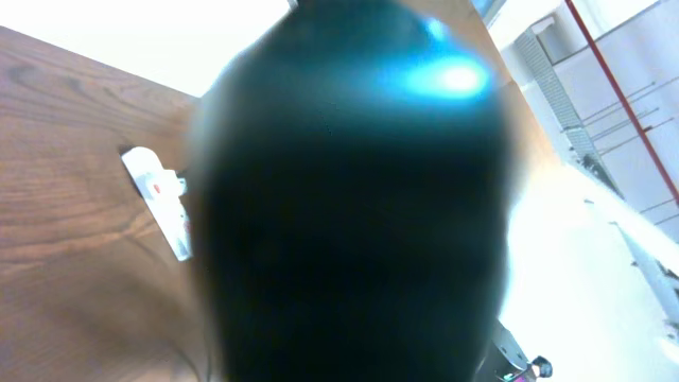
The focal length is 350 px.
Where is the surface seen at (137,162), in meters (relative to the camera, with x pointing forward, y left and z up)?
(0.578, 0.346, 0.048)

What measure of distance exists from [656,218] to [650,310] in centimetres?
89.9

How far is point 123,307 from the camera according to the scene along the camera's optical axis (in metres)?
0.442

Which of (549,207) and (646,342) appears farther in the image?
(646,342)

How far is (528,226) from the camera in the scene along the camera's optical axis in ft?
2.972

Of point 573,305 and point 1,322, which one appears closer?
point 1,322

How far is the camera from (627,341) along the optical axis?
3.065 m

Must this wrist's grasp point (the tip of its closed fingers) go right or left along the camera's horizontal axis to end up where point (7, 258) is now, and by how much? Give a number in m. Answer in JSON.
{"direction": "left", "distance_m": 0.341}

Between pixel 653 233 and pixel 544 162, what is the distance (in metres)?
2.737

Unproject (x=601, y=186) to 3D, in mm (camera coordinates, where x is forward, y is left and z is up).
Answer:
(2950, -2233, 46)

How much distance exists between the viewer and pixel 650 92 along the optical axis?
105.34 inches

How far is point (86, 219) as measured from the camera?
45.5cm

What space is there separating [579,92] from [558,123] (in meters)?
0.336

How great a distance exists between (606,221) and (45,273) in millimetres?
3860

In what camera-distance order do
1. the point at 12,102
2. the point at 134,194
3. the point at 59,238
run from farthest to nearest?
1. the point at 134,194
2. the point at 12,102
3. the point at 59,238

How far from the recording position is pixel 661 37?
257.6cm

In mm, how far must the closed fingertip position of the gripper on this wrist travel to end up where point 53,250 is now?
449

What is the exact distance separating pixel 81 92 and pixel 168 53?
22.8cm

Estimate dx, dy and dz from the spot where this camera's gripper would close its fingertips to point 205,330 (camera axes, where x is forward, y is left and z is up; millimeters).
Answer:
(462, 222, -192)

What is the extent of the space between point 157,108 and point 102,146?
0.246 m

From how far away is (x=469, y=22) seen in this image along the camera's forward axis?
890 mm

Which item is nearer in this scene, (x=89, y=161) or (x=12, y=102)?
(x=12, y=102)

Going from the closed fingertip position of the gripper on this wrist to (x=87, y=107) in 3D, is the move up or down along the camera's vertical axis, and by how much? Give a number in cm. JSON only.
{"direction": "up", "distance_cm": 17.1}

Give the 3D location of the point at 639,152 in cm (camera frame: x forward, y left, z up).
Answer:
(275.9, -240.0, 31.7)

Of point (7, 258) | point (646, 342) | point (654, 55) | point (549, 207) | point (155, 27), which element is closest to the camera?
point (7, 258)

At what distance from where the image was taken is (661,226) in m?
2.796

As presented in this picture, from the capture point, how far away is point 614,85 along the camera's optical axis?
2721 millimetres
